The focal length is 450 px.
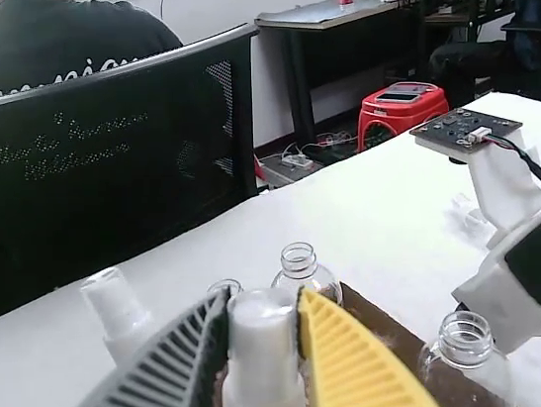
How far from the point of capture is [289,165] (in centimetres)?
210.1

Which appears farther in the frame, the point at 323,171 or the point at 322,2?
the point at 322,2

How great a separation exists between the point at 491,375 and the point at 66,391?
29.7 centimetres

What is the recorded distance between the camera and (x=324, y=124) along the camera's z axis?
2.33 m

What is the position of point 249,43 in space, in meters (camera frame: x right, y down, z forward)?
(-0.025, -0.196, 0.554)

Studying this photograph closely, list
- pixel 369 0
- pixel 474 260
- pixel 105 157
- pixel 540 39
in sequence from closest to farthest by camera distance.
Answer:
pixel 474 260 → pixel 105 157 → pixel 540 39 → pixel 369 0

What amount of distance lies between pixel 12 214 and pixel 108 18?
0.32 m

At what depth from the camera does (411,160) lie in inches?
22.23

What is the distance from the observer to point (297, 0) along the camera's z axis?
2.14 m

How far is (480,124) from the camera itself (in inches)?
8.87

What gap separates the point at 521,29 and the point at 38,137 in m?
1.35

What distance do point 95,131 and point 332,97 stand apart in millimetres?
1869

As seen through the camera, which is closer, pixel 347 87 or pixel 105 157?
pixel 105 157

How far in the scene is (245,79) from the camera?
0.60 meters

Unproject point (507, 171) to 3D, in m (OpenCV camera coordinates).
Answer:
(0.112, -0.015, 0.212)

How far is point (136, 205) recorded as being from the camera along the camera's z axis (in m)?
0.64

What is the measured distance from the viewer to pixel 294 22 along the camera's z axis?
72.58 inches

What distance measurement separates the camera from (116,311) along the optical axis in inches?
7.37

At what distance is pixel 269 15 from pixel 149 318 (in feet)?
6.80

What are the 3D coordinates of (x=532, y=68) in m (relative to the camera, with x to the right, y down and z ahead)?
(0.804, -0.412, 1.378)

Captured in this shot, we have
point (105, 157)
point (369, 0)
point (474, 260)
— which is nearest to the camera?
point (474, 260)

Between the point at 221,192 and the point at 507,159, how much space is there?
55.0cm

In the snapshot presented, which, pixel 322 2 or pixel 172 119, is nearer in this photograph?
pixel 172 119
